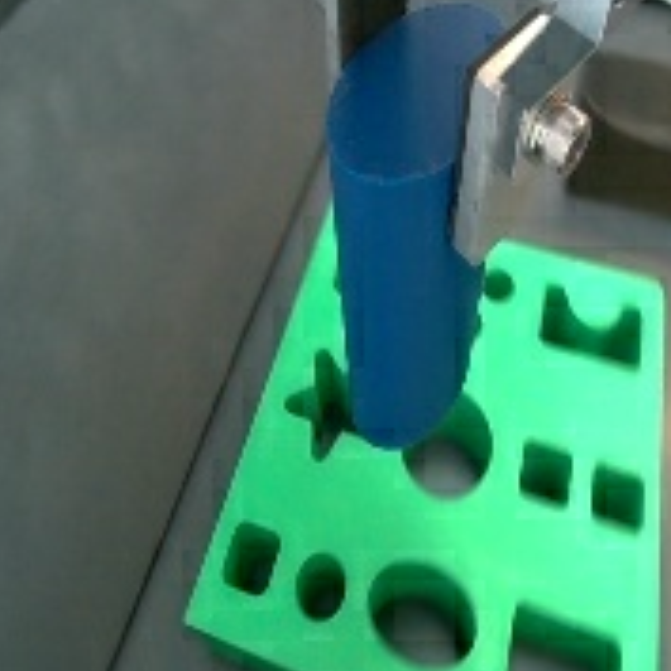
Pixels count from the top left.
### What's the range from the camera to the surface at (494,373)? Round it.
~14 in

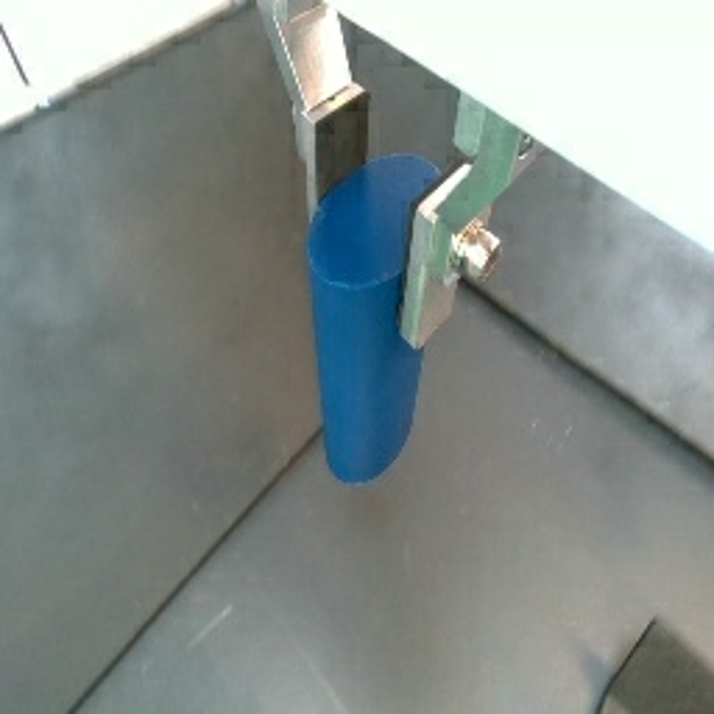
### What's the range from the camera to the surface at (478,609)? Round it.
~10 in

